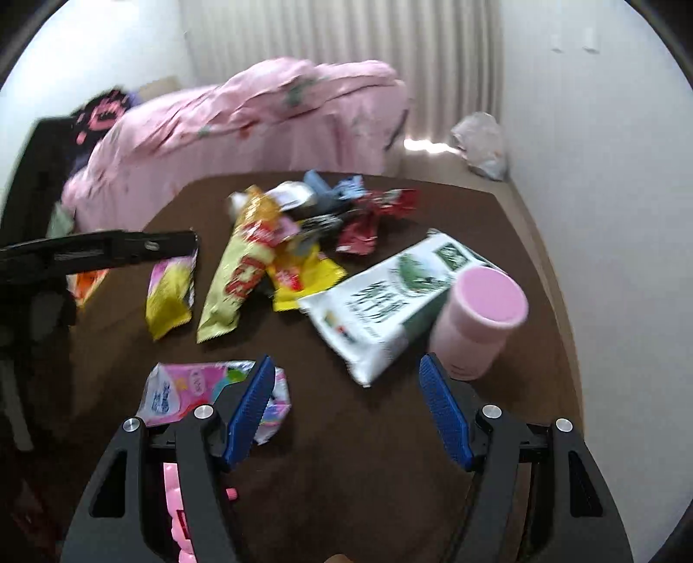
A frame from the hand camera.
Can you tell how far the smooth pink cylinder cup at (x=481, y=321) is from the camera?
13.2 centimeters
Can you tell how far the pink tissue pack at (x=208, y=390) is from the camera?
15.5 centimeters
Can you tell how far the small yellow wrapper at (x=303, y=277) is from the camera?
22.7 centimeters
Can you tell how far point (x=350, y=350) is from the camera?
16.2 centimeters
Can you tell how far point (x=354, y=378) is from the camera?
17.4 centimeters
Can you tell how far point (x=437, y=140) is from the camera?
184.0 centimeters
